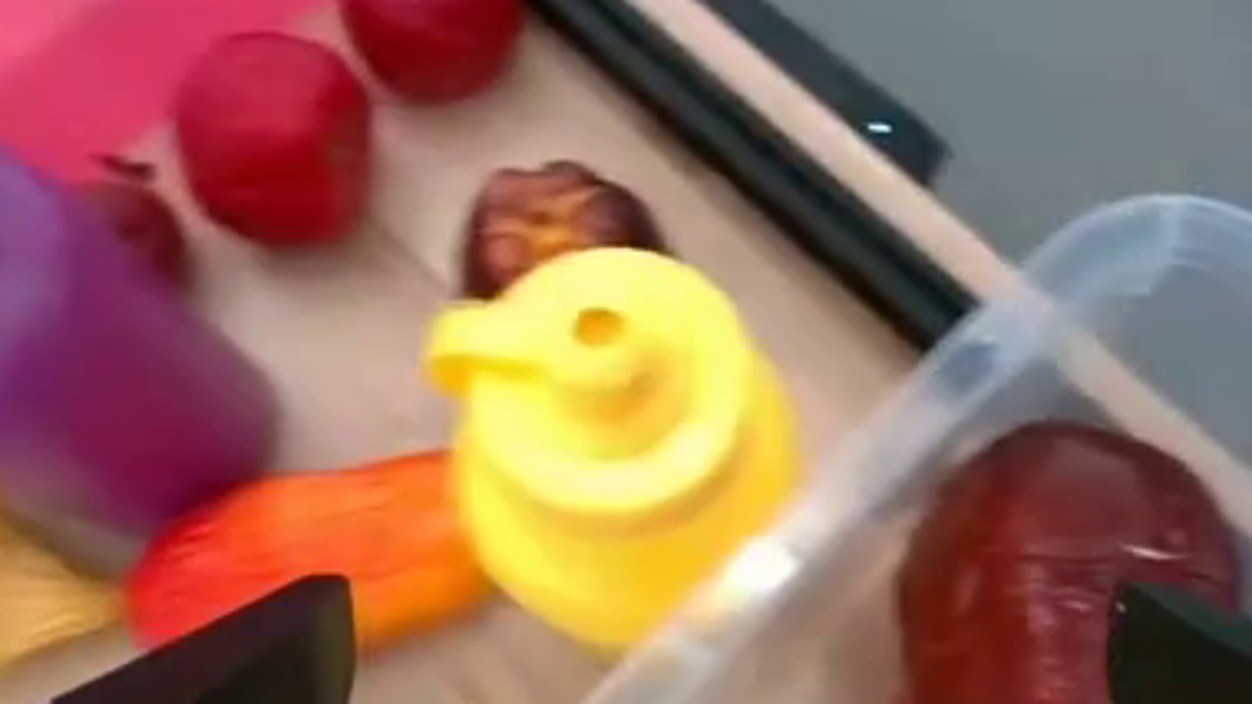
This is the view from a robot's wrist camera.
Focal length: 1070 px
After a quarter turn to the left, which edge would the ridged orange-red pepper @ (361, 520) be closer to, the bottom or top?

Bottom.

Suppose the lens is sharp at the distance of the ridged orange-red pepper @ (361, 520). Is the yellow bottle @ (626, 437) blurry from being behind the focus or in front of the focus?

In front of the focus.

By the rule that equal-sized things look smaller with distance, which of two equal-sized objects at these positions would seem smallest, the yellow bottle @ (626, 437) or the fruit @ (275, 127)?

The fruit.

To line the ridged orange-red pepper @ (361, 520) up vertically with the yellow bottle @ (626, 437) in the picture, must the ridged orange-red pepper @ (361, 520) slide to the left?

No.

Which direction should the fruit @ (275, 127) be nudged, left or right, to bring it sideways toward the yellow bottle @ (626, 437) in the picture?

Right.

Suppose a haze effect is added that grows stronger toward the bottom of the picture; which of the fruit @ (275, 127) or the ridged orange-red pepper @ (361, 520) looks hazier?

The ridged orange-red pepper.

